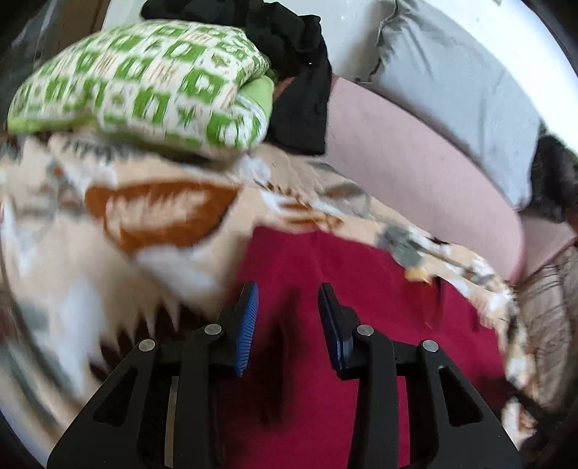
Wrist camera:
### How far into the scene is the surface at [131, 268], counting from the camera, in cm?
13.8

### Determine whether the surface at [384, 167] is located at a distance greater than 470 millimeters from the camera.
no

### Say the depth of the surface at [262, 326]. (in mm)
130

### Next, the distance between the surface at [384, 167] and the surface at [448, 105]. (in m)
0.269

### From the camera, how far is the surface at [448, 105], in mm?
324

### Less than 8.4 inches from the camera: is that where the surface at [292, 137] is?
no

